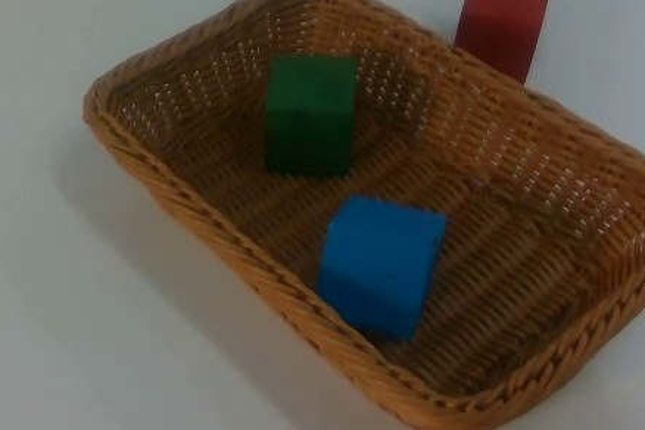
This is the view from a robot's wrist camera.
Grasp planning: width of the green cube near column 311, row 92? Use centimeters. Just the number.

4.8

Given the blue cube near column 380, row 254 and the basket, return the one farther from the camera.

basket

